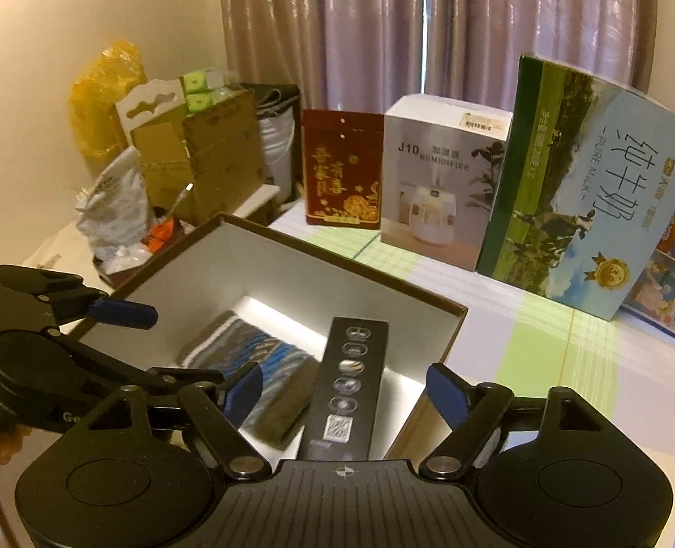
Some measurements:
The long black carton seen at [350, 380] lies at roughly 22 centimeters from the camera.
The depth of the spot at pixel [251, 307] minus the depth of the brown open box seen at [345, 269] comes out to 11 centimeters.
Measured from the camera, the farther of the spot at pixel [300, 57] and the checked cloth seen at [546, 358] is the spot at pixel [300, 57].
The spot at pixel [406, 79] and the spot at pixel [329, 276] differ in depth, and the closer of them is the spot at pixel [329, 276].
The z-distance from the camera to the spot at pixel [376, 226] is 47 centimeters.
The straight-line distance between the spot at pixel [376, 226] and the long black carton seen at [350, 380] is 29 centimeters.
The estimated depth of the spot at pixel [252, 170] from the camera is 121 centimeters.
Along the camera's viewing axis, the spot at pixel [218, 359] is 30 centimeters out.
